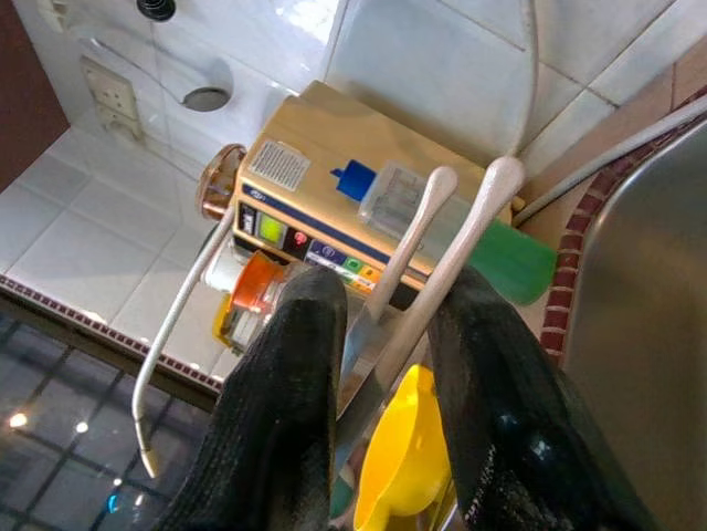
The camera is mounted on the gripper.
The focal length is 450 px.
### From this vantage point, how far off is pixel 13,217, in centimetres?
89.9 centimetres

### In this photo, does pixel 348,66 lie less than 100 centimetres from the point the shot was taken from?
yes

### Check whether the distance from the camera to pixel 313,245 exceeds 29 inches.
no

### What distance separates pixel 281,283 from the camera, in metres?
0.497 metres

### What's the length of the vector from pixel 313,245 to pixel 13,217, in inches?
30.9 inches

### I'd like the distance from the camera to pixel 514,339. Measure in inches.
2.7 inches

